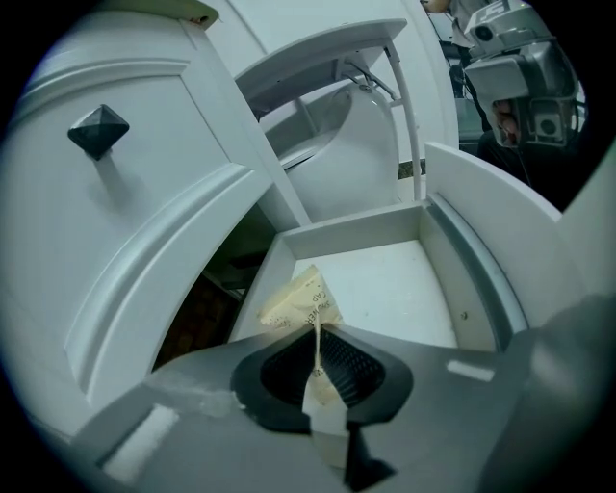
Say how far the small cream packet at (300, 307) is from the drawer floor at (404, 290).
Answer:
13.4 cm.
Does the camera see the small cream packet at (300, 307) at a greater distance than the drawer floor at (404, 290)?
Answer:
Nope.
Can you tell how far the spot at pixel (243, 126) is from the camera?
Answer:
14.5 cm.
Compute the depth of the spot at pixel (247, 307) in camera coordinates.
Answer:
15.3 cm.
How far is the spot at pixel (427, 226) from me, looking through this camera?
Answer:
15.7 cm.
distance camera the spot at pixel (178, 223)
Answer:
7.7 cm.
